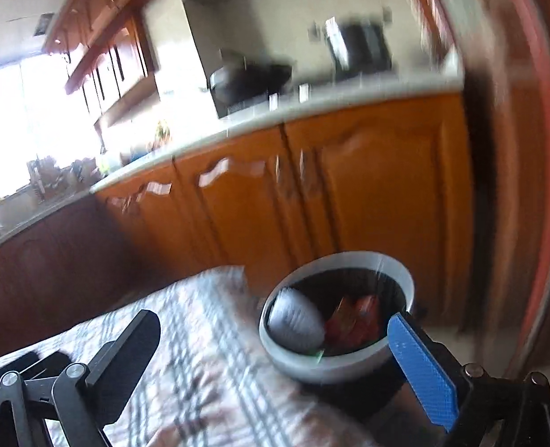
Prompt: Can you tell how far the trash bin at (338, 362) is from the camera?
(1) 11.8 centimeters (2) 25.0 centimeters
Response: (2) 25.0 centimeters

Prompt: From where this photo was taken, how far away is the spot at pixel (39, 292)?
(1) 50.2 centimeters (2) 108.7 centimeters
Response: (2) 108.7 centimeters

Prompt: What's the camera's distance to the spot at pixel (430, 198)?
(1) 57.6 centimeters (2) 29.3 centimeters
Response: (1) 57.6 centimeters

Prompt: The spot at pixel (434, 238) — depth?
(1) 61.0 centimeters (2) 272.2 centimeters (3) 575.0 centimeters (4) 128.8 centimeters
Response: (1) 61.0 centimeters

